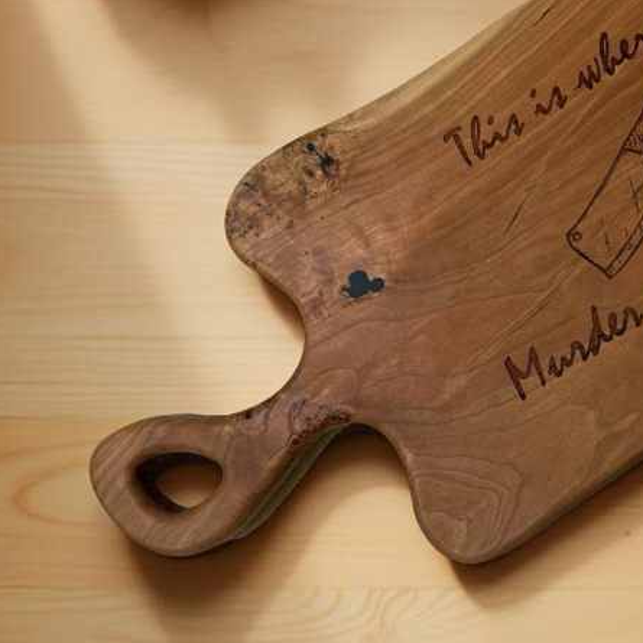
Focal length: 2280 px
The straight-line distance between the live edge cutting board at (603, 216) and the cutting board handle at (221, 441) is 7 in.
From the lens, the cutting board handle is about 35 in away.
